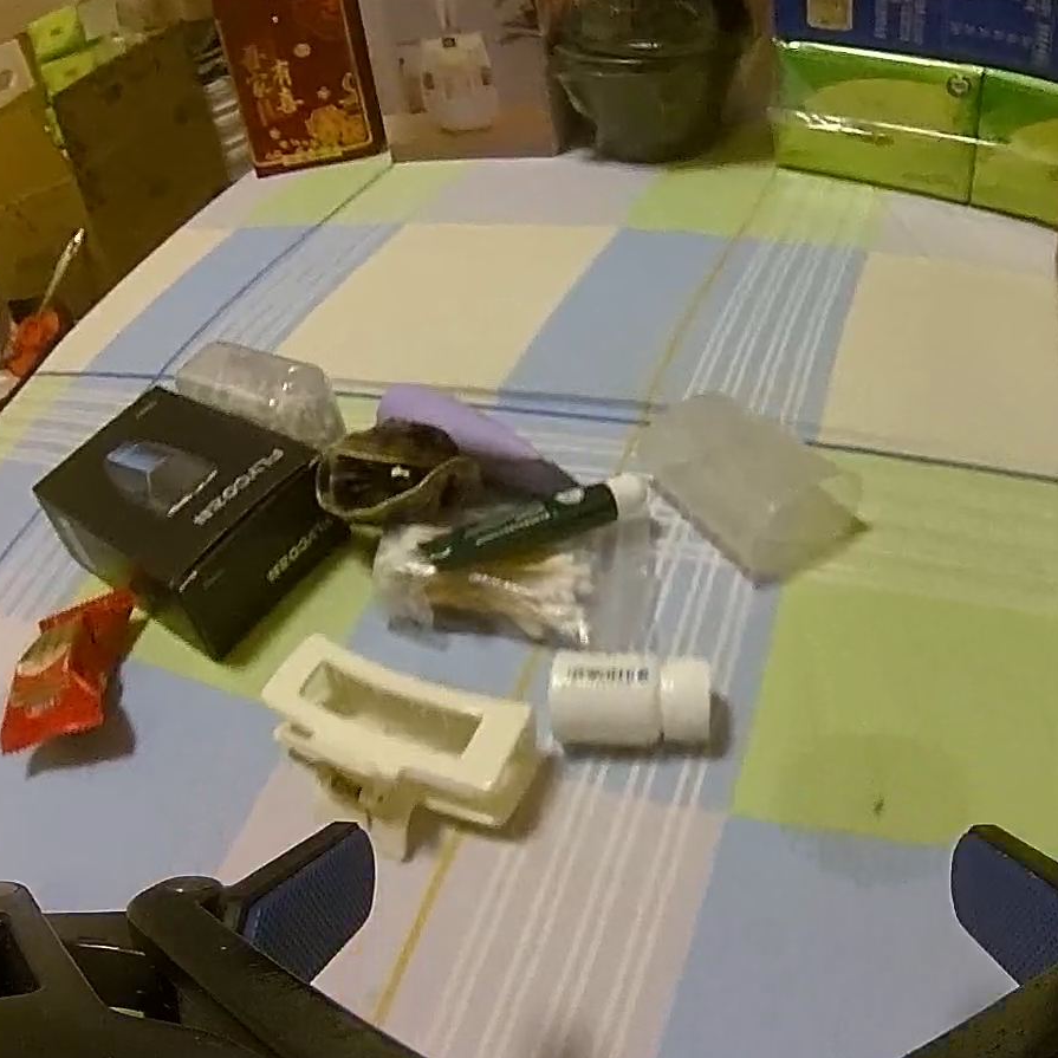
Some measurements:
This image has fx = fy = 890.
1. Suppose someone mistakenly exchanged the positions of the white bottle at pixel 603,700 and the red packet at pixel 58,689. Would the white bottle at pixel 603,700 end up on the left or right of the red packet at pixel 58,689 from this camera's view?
left
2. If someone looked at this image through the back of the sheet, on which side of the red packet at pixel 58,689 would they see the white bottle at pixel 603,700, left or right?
left
